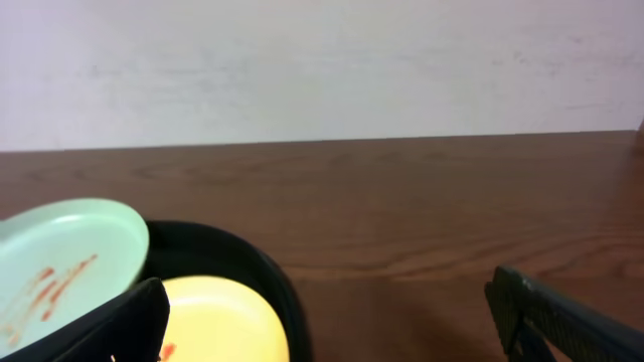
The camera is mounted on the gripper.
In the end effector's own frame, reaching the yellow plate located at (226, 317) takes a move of 0.079 m left, 0.150 m down and 0.130 m forward.
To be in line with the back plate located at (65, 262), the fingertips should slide 0.256 m left.
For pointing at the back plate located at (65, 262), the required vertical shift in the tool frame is down.
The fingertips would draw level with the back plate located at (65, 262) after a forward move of 0.187 m.
